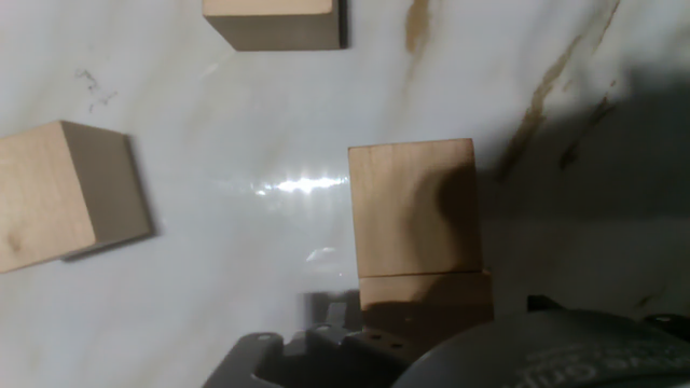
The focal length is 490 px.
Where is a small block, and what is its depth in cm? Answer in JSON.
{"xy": [413, 178], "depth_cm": 18.4}
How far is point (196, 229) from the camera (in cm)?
23.6
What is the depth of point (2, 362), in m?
0.239
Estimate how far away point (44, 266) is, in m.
0.238
